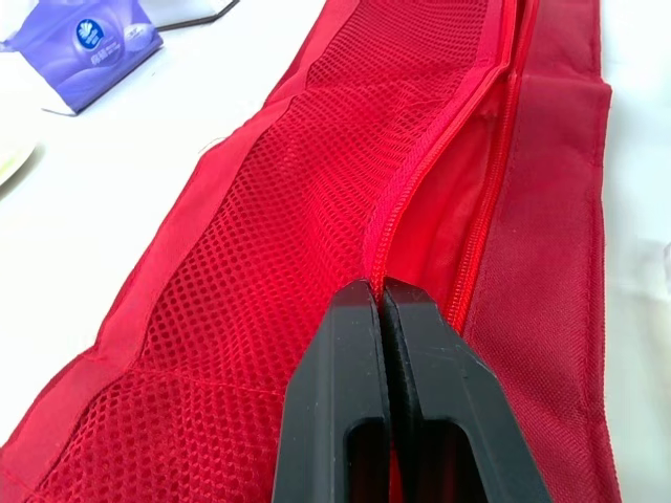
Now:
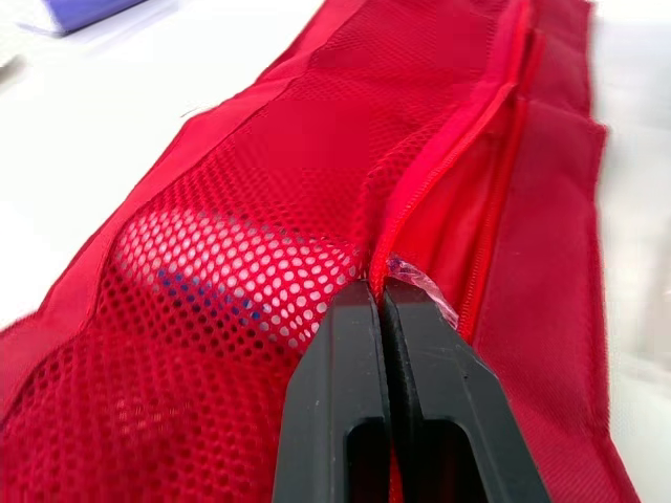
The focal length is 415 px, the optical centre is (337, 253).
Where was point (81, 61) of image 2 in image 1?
[86, 141]
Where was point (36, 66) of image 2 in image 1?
[50, 154]
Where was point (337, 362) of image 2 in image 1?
on the gripper
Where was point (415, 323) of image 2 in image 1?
on the gripper
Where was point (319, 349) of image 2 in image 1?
on the gripper
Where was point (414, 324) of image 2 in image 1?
on the gripper
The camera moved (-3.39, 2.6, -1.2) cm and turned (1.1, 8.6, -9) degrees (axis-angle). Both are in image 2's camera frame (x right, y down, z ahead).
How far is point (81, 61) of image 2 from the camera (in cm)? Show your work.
In image 1: (86, 141)
Lens distortion: small
With the camera's turn undone = (86, 141) rotated by (-1.1, -8.6, 9) degrees = (17, 91)
Parallax in x = 17 − 81 = -64 px
Pixels from centre = 17 − 337 = -320 px
Depth = (focal length × move right − pixels from centre × move ahead) ÷ parallax = (415 × (-3.39) − (-320) × (-1.2)) ÷ (-64) = (-1406.85 − 384) ÷ (-64) = -1790.85 ÷ (-64) = 28.0 cm
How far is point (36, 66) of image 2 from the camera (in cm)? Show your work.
In image 1: (50, 154)
Lens distortion: small
With the camera's turn undone = (50, 154) rotated by (-1.1, -8.6, 9) degrees = (-29, 97)
Parallax in x = -29 − 36 = -65 px
Pixels from centre = -29 − 337 = -366 px
Depth = (focal length × move right − pixels from centre × move ahead) ÷ parallax = (415 × (-3.39) − (-366) × (-1.2)) ÷ (-65) = (-1406.85 − 439.2) ÷ (-65) = -1846.05 ÷ (-65) = 28.4 cm
